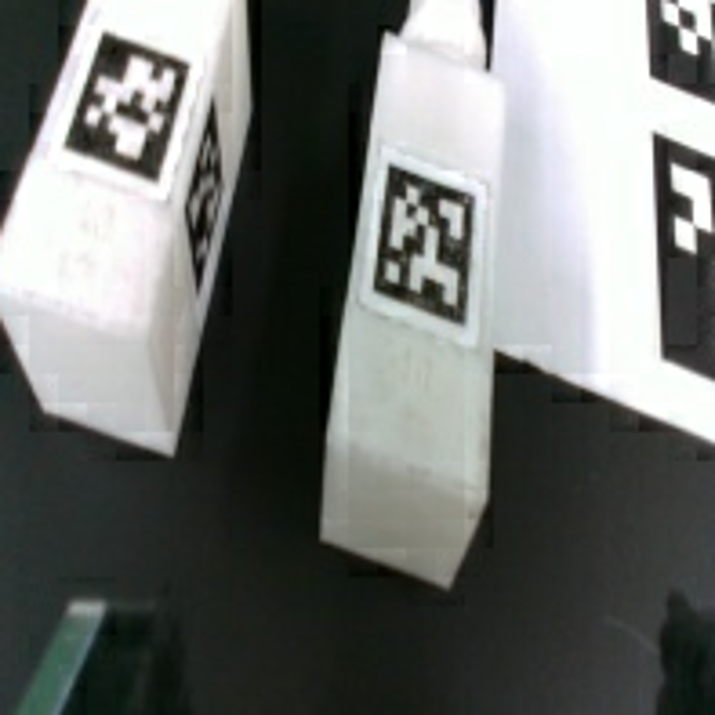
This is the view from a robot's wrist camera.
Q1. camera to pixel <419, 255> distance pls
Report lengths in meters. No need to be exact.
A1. ~0.12 m

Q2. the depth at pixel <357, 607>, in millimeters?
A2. ~127 mm

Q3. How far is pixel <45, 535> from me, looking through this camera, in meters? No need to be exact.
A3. ~0.13 m

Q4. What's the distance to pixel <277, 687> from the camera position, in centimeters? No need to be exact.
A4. ~12 cm

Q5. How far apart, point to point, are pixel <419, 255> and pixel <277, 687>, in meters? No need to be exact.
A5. ~0.06 m

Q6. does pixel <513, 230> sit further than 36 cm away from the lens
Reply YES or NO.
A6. NO

